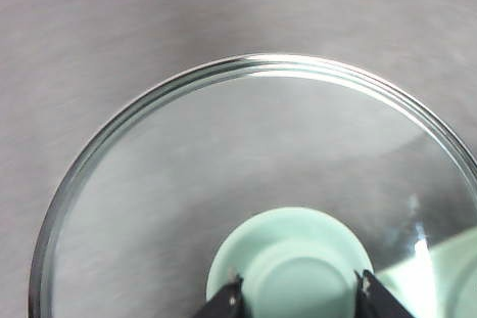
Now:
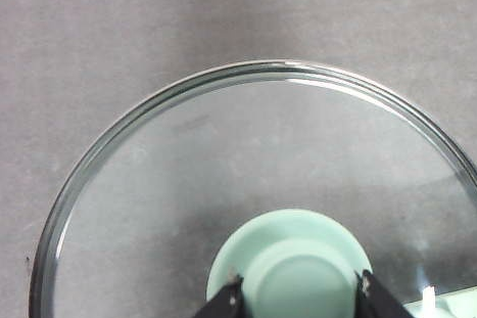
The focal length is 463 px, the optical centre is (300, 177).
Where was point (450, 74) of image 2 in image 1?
[368, 46]
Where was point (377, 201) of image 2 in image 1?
[311, 189]
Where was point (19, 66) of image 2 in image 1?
out of view
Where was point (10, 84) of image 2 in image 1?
out of view
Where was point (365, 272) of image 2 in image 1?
on the gripper
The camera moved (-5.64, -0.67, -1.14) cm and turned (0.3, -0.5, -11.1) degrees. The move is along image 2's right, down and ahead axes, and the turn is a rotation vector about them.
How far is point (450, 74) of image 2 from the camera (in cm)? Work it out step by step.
Same point in image 1: (368, 46)
Lens distortion: small
Without the rotation = (368, 46) rotated by (-0.3, 0.5, 11.1) degrees = (396, 64)
Shift in x = 396 - 450 = -54 px
Pixels from centre = 396 - 300 = 96 px
Depth = (focal length * move right - pixels from centre * move ahead) / shift = (463 * (-5.64) - 96 * (-1.14)) / (-54) = (-2611.32 - (-109.44)) / (-54) = -2501.88 / (-54) = 46.3 cm
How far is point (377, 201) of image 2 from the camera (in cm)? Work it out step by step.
Same point in image 1: (311, 189)
Lens distortion: small
Without the rotation = (311, 189) rotated by (-0.3, 0.5, 11.1) degrees = (312, 194)
Shift in x = 312 - 377 = -65 px
Pixels from centre = 312 - 300 = 12 px
Depth = (focal length * move right - pixels from centre * move ahead) / shift = (463 * (-5.64) - 12 * (-1.14)) / (-65) = (-2611.32 - (-13.68)) / (-65) = -2597.64 / (-65) = 40.0 cm
